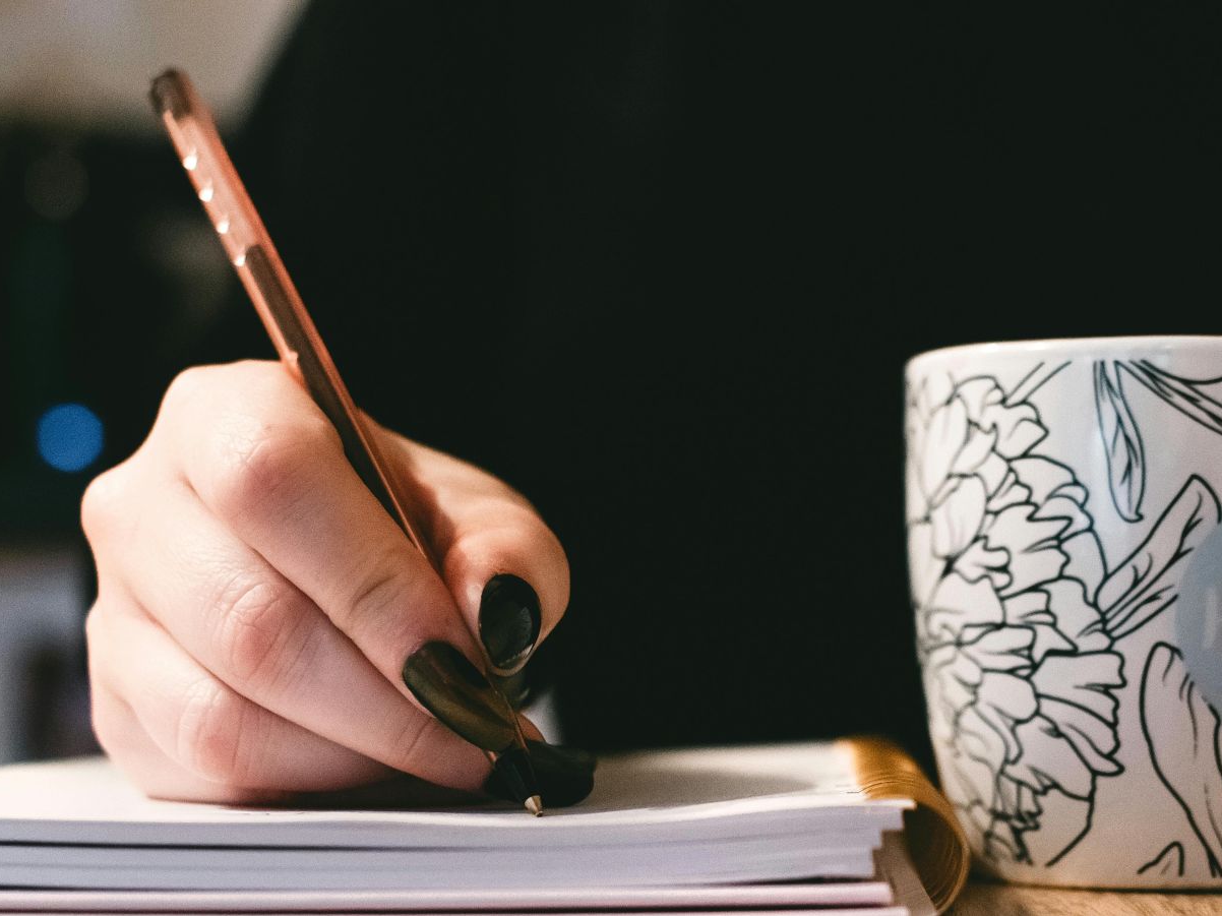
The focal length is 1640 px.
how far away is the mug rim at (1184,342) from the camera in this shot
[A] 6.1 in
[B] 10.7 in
[B] 10.7 in
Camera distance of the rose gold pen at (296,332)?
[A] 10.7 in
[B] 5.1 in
[A] 10.7 in
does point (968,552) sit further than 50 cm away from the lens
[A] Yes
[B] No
[B] No
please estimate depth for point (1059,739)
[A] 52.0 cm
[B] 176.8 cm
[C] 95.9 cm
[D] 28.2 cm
[D] 28.2 cm
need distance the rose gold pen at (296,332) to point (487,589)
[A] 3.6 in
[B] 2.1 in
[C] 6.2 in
[B] 2.1 in
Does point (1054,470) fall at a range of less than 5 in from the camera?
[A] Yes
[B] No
[B] No
